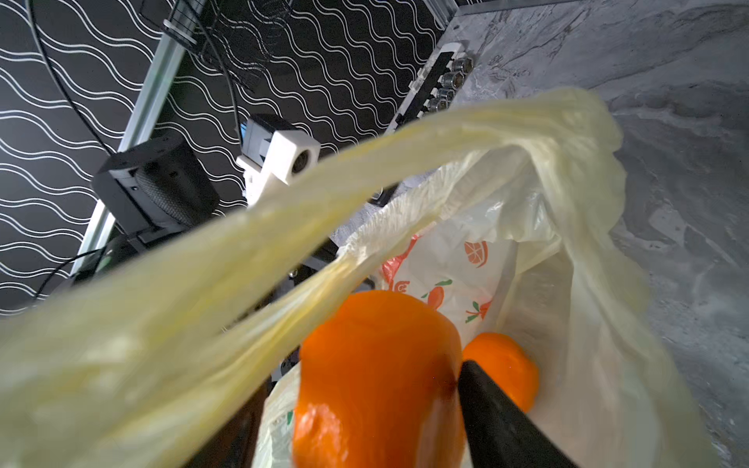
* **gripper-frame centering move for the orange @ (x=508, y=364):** 0.129 metres to the right and 0.118 metres down
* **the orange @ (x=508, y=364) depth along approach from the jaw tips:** 0.097 metres
